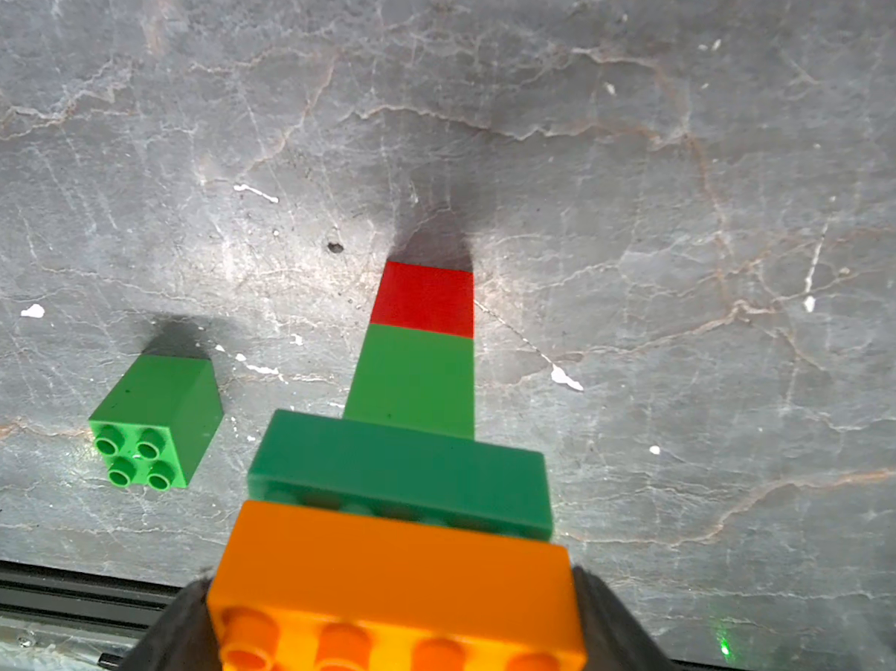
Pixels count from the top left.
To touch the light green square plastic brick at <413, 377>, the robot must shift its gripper 4 millimeters right, 14 millimeters up and 52 millimeters forward.
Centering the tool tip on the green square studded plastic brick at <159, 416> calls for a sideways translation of 89 millimeters left.
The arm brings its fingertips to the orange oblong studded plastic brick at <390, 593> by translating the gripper 1 millimeter left, 10 millimeters up and 5 millimeters back.
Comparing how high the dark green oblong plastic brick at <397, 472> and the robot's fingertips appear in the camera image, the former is higher.
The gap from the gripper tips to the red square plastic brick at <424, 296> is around 91 millimeters.
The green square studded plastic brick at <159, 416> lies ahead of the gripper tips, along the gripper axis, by 89 millimeters.
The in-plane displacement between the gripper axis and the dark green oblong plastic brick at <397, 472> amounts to 0 millimeters left and 14 millimeters up.
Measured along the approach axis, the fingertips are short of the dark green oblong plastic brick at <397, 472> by 19 millimeters.
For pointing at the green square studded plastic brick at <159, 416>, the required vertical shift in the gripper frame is down.
